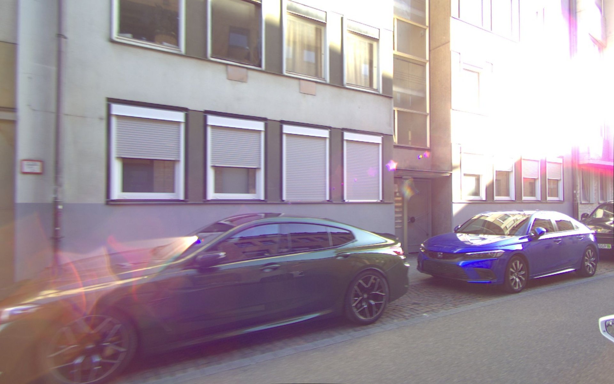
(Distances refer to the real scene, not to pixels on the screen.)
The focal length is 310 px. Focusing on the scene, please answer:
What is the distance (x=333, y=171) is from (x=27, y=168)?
220 inches

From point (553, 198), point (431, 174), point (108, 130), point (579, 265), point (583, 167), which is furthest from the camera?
point (583, 167)

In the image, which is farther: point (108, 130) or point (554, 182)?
point (554, 182)

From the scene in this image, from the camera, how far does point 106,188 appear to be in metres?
5.39

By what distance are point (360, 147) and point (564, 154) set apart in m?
10.2

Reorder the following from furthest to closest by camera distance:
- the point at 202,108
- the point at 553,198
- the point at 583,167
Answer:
1. the point at 583,167
2. the point at 553,198
3. the point at 202,108

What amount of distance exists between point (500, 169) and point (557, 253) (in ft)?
19.1

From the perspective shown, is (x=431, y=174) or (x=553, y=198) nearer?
(x=431, y=174)

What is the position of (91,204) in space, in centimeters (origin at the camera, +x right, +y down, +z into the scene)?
(-361, 17, 523)

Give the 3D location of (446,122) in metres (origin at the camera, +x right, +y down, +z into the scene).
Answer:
(4.18, -2.12, 9.61)

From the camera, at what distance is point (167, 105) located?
5.77 metres

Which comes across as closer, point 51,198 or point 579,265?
point 51,198

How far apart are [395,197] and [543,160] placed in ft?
22.3

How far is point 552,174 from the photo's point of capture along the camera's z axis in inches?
479

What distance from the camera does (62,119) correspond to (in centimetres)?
507

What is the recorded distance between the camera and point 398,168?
8.54 m

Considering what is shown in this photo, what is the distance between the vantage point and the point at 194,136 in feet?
19.8

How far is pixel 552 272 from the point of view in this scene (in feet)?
23.6

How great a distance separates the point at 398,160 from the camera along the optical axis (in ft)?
31.2

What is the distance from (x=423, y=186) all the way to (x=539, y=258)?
4.38 meters

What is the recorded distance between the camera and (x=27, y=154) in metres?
4.84

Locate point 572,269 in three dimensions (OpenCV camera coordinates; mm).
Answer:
(5911, 1635, 7080)

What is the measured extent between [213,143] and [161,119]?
38.4 inches
